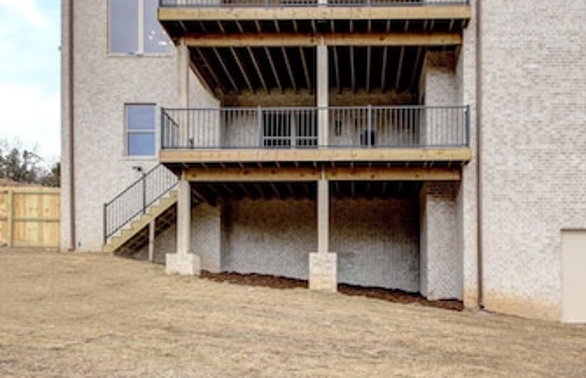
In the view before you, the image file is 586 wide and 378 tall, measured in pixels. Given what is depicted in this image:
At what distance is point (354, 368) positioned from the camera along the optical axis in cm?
755

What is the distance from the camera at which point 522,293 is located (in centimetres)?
1209

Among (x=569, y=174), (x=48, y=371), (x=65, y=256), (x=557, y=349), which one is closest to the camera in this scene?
(x=48, y=371)

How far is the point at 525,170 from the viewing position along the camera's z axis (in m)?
12.2

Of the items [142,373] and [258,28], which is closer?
[142,373]

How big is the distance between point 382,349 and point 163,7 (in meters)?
9.08

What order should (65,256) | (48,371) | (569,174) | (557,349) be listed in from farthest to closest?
(65,256), (569,174), (557,349), (48,371)

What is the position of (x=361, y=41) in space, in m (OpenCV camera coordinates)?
(1.65, -3.52, 13.30)

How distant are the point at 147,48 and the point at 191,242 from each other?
5.81 m

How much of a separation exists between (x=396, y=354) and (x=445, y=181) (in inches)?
243

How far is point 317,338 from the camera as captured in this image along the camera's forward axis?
8988 mm

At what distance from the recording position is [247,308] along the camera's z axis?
10.7m

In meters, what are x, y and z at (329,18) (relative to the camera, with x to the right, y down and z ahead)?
(0.87, -3.91, 12.90)

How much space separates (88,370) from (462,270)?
8.24 metres

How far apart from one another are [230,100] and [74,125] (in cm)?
448

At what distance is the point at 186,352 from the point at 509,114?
8.55 metres

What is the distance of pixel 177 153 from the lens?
13.1 metres

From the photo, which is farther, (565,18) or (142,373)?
(565,18)

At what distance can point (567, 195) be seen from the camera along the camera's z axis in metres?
12.0

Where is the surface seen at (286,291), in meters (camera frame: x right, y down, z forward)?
(-0.11, 2.24, 12.65)

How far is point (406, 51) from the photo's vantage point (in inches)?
551

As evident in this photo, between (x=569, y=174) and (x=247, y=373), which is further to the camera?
(x=569, y=174)

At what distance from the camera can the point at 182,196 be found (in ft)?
45.2
